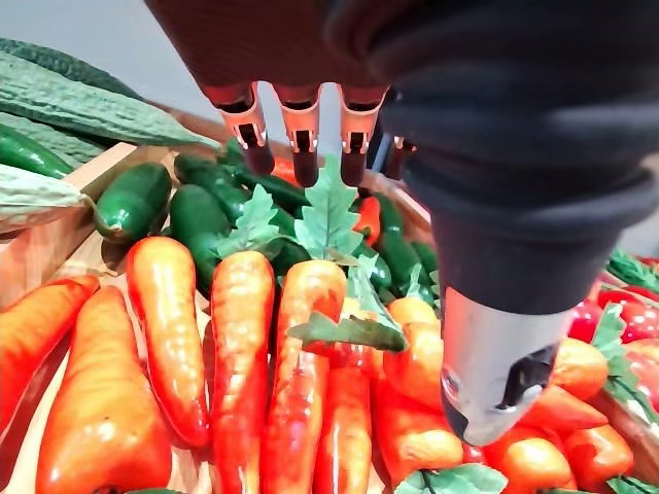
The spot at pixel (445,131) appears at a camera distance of 0.055 m.
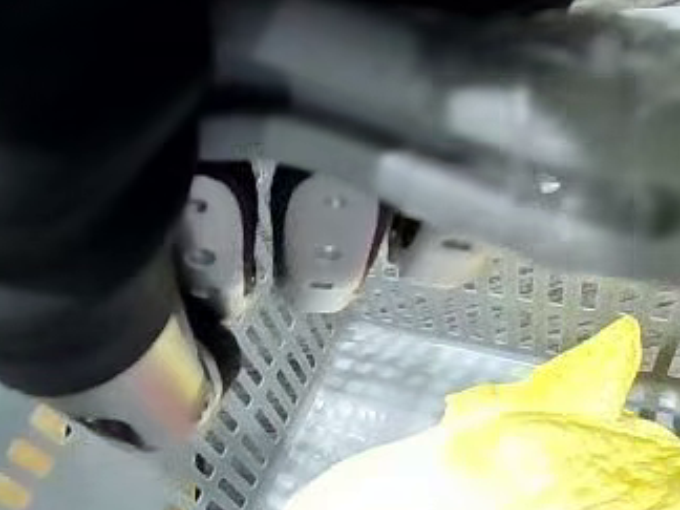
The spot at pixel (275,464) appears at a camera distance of 0.322 m.
